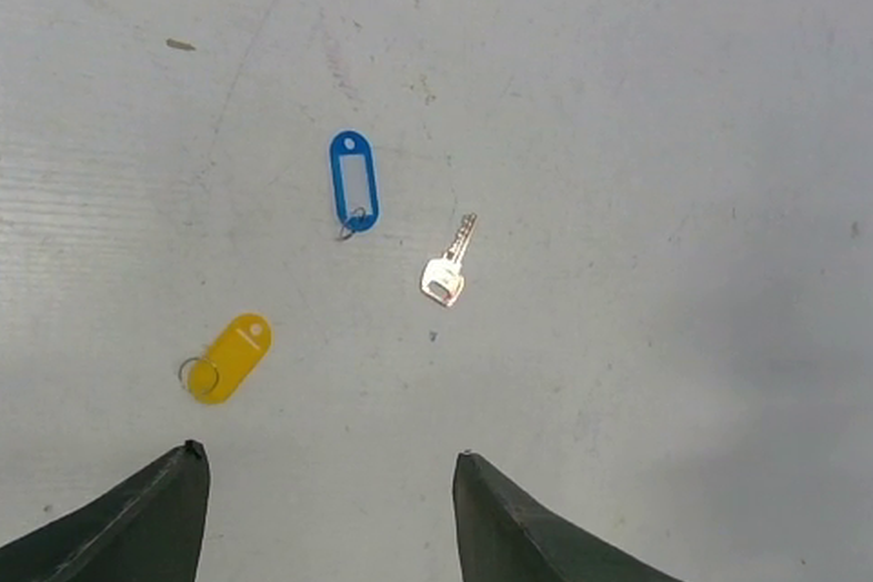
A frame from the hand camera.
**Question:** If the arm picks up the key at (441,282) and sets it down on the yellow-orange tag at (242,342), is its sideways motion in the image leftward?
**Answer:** Yes.

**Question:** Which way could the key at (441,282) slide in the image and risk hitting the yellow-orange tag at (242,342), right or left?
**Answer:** Left.

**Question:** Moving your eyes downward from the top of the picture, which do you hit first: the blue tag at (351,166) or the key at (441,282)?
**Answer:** The blue tag.

